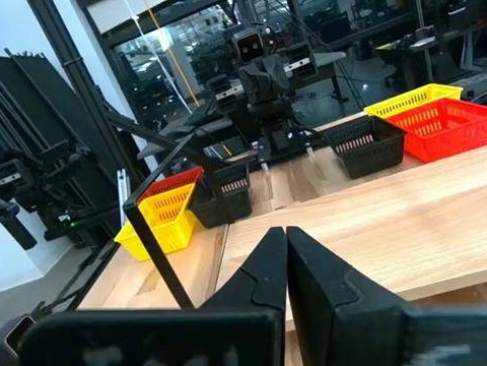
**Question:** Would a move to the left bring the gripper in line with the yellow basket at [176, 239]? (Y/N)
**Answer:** Y

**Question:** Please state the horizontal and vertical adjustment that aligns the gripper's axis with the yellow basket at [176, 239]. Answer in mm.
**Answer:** left 139 millimetres and down 211 millimetres

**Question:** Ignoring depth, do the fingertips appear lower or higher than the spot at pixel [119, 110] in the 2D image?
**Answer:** lower

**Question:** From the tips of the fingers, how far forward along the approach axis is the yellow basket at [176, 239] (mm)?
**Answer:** roughly 360 millimetres

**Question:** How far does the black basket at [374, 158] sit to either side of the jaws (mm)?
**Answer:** right 171 millimetres

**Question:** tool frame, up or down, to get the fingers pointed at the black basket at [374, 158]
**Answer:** down

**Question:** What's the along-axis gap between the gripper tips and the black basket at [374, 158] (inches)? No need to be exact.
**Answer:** roughly 16 inches

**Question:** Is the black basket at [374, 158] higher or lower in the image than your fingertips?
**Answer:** higher

